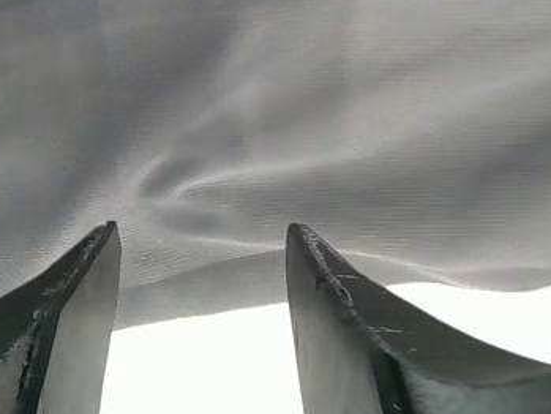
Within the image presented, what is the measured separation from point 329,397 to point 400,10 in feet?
0.314

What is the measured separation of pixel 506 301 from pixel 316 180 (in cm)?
10.0

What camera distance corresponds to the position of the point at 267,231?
18.9cm

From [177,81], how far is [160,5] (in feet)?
0.066

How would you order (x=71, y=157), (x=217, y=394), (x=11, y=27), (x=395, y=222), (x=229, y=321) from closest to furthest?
(x=11, y=27) → (x=71, y=157) → (x=395, y=222) → (x=229, y=321) → (x=217, y=394)

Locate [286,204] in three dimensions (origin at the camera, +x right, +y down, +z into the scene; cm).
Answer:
(0.3, -0.1, 18.4)

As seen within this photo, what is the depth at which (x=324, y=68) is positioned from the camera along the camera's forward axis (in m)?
0.160

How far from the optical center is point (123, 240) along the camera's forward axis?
0.605 ft

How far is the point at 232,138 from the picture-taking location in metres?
0.168

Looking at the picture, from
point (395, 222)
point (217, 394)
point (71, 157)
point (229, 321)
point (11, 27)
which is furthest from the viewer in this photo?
point (217, 394)

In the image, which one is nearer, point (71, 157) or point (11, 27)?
point (11, 27)

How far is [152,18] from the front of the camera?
144mm

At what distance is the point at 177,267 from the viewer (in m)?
0.197

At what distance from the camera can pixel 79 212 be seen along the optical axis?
0.570ft

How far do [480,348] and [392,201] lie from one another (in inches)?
4.14

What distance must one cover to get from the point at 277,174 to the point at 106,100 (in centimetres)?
5.3

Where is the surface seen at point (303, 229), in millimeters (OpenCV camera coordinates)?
(6, 5, 147)

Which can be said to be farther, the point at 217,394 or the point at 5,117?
the point at 217,394

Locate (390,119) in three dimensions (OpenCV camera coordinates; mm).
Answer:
(31, -24, 171)

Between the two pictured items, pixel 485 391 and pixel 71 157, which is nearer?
pixel 485 391

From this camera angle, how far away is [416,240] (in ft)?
0.637

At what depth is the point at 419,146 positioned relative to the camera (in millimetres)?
178
